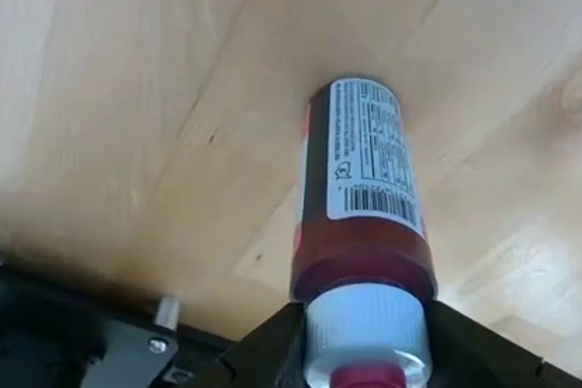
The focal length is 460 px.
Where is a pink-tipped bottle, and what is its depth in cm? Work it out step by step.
Position in the image: (361, 267)
Endpoints: (293, 296), (433, 273)
Size in the image = √((433 - 293)² + (296 - 273)²) = 142 px
True size ≈ 3.2 cm
Distance = focal length · true size / size in the image = 460 · 3.2 / 142 = 10.4 cm
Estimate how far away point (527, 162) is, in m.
0.17
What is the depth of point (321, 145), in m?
0.13
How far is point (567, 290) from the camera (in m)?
0.23
